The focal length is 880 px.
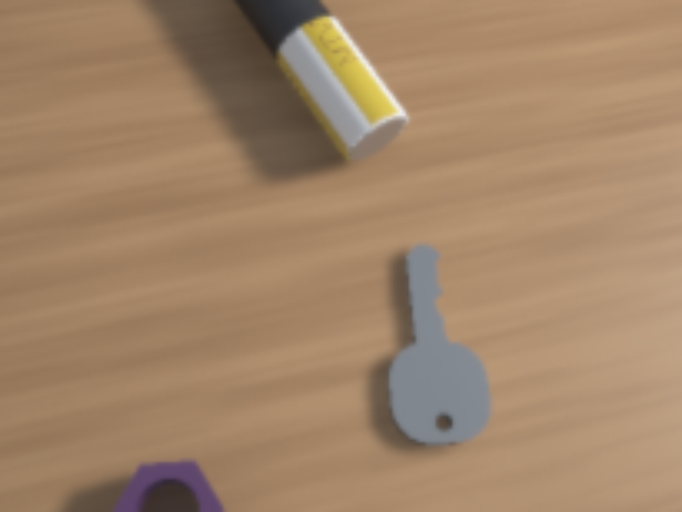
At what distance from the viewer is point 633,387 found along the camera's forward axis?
0.689 feet

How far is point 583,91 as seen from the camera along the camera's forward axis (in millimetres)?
237

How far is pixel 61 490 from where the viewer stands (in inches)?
7.39

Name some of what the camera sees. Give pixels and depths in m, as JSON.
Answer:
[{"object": "key", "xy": [434, 367], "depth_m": 0.202}, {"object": "battery", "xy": [307, 44], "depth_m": 0.212}, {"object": "nut", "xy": [141, 487], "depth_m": 0.180}]

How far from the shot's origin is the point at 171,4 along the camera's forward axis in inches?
9.12

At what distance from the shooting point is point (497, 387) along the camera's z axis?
0.206 m

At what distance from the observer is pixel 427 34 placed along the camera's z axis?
238 mm

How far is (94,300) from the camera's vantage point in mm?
202

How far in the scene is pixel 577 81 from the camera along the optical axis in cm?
23.8
